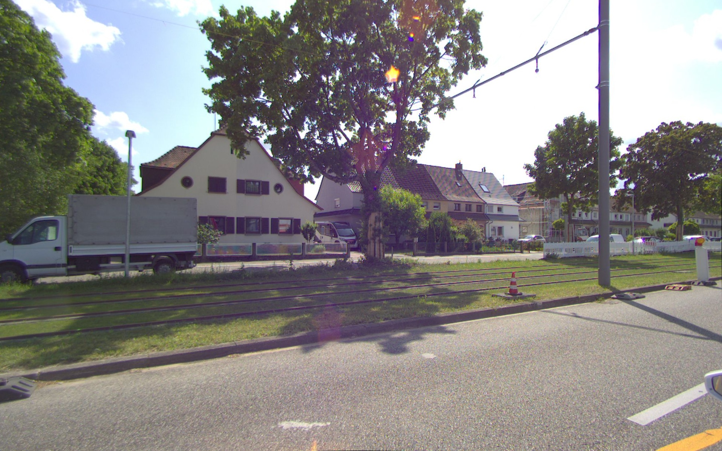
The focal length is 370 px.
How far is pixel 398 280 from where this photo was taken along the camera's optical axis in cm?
1213

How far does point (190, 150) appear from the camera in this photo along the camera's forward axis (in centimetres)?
2600

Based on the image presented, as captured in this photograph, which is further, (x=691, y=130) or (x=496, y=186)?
(x=496, y=186)

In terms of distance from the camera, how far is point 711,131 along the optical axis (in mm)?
32122

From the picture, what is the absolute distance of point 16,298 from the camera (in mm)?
8580

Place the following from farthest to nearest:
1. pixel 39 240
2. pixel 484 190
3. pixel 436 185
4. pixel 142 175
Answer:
pixel 484 190 > pixel 436 185 > pixel 142 175 > pixel 39 240

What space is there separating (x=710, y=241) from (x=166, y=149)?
171ft

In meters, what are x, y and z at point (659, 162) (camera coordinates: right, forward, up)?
(27.66, 34.61, 5.87)

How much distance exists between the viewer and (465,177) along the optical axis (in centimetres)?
4996

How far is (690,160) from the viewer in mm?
32647

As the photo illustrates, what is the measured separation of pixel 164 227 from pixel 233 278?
3.36 meters

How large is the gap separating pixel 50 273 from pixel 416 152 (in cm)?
1575

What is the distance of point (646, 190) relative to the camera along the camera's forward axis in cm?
3343

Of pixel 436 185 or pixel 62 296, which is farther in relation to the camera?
pixel 436 185

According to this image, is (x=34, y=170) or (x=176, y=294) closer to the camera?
(x=176, y=294)

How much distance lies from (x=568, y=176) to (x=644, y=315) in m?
20.2

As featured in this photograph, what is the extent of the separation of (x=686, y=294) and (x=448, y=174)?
132 feet

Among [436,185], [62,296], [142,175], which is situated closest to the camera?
[62,296]

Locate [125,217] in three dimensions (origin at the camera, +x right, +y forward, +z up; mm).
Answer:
(-7459, 11563, 323)

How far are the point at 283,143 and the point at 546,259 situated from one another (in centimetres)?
1585

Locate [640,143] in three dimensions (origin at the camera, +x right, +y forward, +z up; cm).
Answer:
(2633, 3520, 779)

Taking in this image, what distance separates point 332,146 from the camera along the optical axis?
18.8 meters

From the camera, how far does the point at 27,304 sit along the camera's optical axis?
7.84 meters
